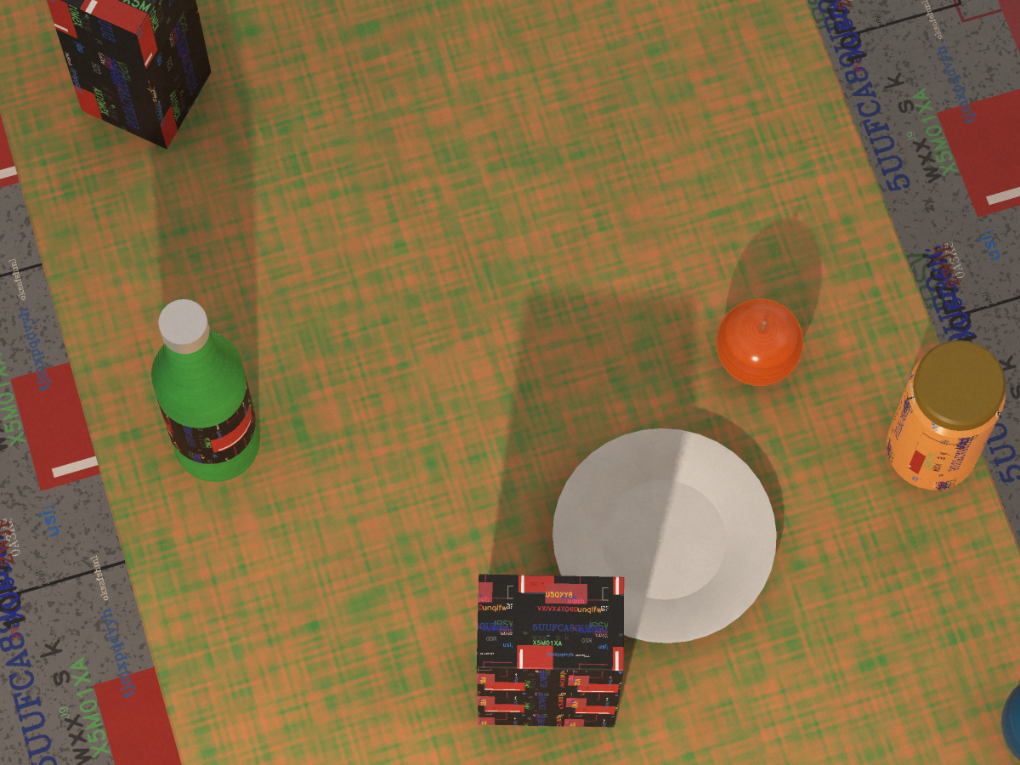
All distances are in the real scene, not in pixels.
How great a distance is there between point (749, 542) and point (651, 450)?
0.304 ft

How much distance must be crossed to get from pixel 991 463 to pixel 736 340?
2.970ft

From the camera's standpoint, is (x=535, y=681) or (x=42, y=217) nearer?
(x=535, y=681)

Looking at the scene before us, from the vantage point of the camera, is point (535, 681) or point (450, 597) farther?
point (450, 597)

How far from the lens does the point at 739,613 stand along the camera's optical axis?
77.42 inches

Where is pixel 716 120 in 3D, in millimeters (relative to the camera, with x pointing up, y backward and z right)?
(190, -2107, 149)

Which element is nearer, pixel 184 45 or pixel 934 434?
pixel 934 434

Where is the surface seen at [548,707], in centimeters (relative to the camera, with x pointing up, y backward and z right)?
(-21.2, -190.5, 2.5)

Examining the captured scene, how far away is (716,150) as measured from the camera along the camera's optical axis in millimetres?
2100

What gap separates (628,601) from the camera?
1.977m

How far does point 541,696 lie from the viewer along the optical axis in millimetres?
1877

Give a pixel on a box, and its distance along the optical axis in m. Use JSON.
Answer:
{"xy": [549, 649], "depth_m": 1.813}

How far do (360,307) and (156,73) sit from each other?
0.218 meters

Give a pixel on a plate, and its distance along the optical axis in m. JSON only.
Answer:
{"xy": [668, 531], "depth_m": 1.998}

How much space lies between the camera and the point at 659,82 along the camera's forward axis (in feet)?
6.948

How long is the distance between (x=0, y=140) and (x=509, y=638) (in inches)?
51.65

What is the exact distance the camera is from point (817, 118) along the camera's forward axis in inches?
83.00

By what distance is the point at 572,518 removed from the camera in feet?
6.535

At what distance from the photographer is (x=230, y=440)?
1.946 meters
